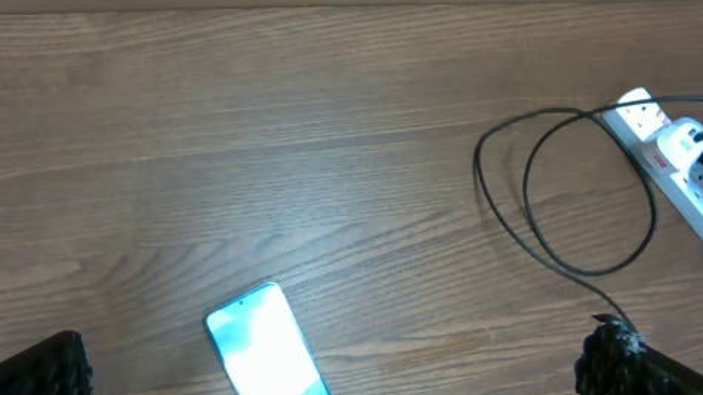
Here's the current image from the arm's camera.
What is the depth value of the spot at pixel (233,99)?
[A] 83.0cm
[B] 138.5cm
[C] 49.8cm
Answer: C
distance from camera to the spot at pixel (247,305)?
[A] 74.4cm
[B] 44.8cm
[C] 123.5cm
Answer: B
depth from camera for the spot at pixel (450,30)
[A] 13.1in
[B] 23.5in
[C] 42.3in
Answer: B
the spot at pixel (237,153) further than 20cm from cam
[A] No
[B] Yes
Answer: B
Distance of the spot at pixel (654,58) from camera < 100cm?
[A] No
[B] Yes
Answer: B
